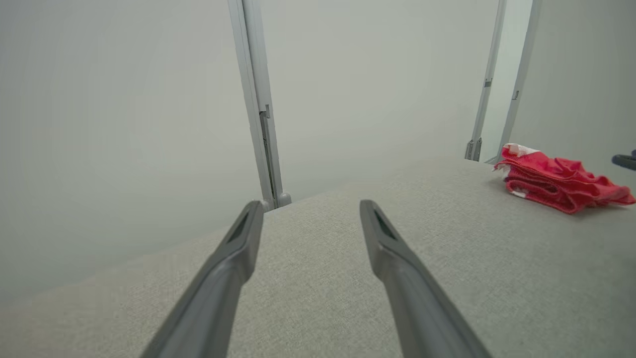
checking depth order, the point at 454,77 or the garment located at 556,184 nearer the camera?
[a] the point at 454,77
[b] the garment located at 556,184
b
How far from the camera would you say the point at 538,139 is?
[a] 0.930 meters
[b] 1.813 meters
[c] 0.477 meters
a
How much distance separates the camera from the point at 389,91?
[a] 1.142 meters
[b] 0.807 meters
b
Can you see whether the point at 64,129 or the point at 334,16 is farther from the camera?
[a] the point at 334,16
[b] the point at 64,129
a
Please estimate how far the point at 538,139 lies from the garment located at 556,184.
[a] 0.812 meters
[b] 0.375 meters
a
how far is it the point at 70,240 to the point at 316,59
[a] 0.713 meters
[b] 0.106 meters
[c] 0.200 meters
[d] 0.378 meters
a
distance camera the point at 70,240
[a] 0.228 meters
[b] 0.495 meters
b
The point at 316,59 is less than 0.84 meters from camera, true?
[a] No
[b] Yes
b
